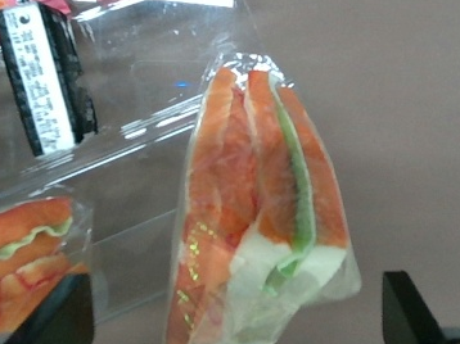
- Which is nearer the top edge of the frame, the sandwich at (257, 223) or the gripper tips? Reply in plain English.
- The sandwich at (257, 223) is closer to the top edge than the gripper tips.
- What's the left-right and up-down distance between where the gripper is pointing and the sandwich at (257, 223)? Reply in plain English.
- Needs 0.005 m right and 0.019 m up to point at the sandwich at (257, 223).
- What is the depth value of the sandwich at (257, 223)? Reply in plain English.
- Around 0.149 m.
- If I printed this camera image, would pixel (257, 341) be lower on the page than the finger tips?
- Yes.
